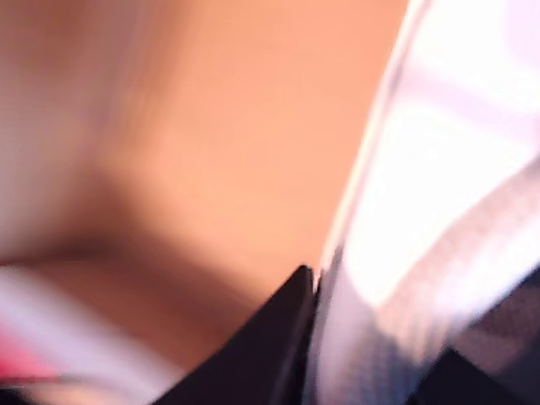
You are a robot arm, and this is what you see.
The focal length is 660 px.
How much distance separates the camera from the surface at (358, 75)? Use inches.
It's roughly 11.6 inches from the lens.
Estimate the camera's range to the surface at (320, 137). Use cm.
30.6 centimetres.
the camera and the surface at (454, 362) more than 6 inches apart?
Nope.
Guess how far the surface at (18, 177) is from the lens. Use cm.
The depth is 35.0 centimetres.
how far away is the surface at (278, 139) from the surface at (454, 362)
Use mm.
My estimate is 231 millimetres.
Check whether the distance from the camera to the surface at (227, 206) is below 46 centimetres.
Yep.
